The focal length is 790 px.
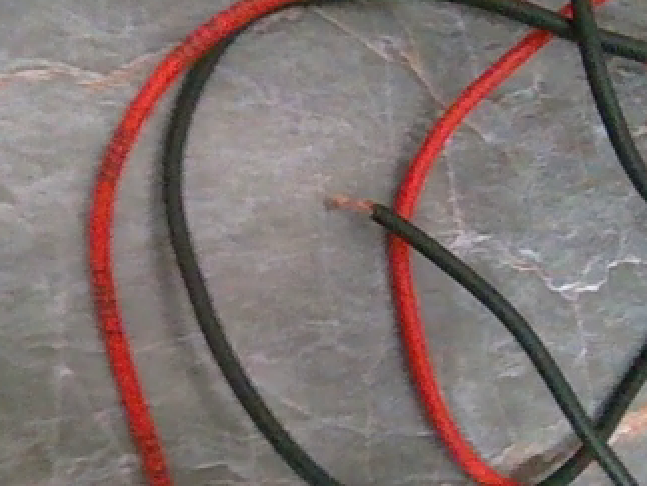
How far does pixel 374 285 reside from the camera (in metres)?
0.14

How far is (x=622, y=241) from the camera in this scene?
0.16 meters

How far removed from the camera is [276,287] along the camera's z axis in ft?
0.43

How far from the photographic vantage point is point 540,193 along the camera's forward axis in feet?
0.50

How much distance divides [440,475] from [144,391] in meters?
0.06

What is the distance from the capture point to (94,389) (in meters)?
0.12

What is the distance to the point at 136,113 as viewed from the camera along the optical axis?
4.79 inches

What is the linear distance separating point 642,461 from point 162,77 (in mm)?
118

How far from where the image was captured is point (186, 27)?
0.418 feet

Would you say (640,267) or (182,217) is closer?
(182,217)

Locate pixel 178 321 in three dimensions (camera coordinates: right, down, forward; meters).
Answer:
(-0.023, 0.012, 0.124)

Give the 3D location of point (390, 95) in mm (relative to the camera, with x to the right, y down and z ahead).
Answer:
(11, -26, 142)

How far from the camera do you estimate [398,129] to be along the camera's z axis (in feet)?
0.47

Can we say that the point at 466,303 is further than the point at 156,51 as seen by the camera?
Yes

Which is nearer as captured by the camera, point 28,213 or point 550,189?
point 28,213

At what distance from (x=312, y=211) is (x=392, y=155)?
0.060ft

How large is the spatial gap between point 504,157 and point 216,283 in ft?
0.20

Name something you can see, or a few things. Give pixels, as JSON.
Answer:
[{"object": "black cable", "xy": [210, 323]}, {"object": "red cable", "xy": [104, 285]}]
